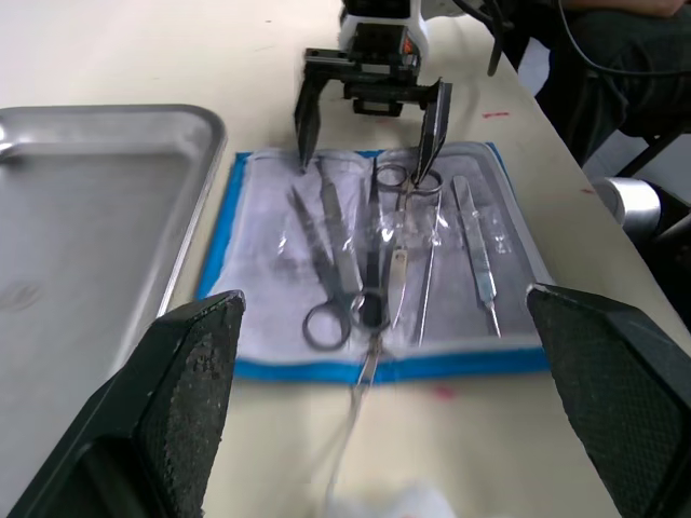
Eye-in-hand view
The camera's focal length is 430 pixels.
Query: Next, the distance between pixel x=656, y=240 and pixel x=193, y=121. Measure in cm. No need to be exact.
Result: roughly 39 centimetres
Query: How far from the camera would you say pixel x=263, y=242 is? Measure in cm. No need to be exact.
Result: roughly 25 centimetres
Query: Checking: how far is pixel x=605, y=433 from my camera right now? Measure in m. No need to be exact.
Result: roughly 0.07 metres
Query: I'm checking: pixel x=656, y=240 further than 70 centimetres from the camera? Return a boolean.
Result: false
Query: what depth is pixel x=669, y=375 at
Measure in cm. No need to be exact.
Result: roughly 6 centimetres
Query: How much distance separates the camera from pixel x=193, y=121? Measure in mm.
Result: roughly 312 millimetres
